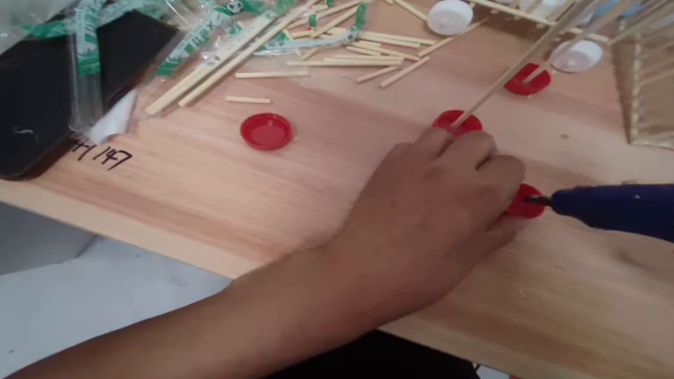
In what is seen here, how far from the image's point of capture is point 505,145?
237 millimetres

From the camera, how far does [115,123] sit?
0.680ft

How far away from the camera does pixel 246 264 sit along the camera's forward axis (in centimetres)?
19.6

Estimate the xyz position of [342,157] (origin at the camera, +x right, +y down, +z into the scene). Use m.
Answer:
(0.004, -0.029, 0.220)

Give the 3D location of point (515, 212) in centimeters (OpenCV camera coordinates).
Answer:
(11.0, 1.8, 20.6)

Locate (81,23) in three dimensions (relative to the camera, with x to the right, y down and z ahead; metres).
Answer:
(-0.158, -0.137, 0.191)

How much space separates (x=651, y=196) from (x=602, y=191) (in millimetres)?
19

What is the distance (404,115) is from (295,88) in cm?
8.2

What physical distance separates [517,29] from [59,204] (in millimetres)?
372

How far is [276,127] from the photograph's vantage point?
211mm

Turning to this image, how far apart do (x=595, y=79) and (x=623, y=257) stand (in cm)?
18.1

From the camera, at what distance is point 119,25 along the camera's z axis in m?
0.209

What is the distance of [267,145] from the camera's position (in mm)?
215

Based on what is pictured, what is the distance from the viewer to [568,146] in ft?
0.789

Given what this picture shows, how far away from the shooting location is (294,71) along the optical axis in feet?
0.760

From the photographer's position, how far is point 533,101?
24.6cm

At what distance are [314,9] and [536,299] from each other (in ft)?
1.024
